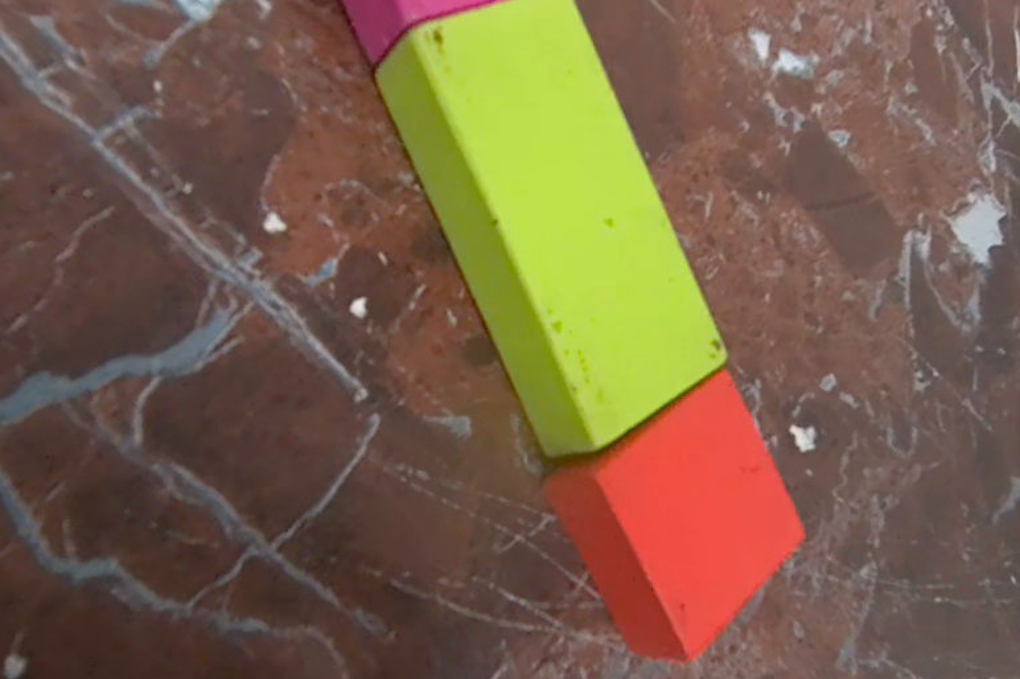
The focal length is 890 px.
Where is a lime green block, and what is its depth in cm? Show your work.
Location: (492, 81)
Edges: (461, 11), (645, 419)
Span in pixels = √((645 - 461)² + (419 - 11)²) = 448 px
Physical span ≈ 5.9 cm
Distance from the camera = focal length × physical span / span in pixels = 890 × 5.9 / 448 = 11.7 cm
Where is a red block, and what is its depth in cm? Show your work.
Location: (677, 510)
Edges: (594, 577), (777, 474)
Span in pixels = √((777 - 594)² + (577 - 474)²) = 210 px
Physical span ≈ 3.2 cm
Distance from the camera = focal length × physical span / span in pixels = 890 × 3.2 / 210 = 13.6 cm
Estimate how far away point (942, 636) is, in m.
0.175
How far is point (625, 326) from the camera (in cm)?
12.9
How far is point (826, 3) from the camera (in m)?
0.189
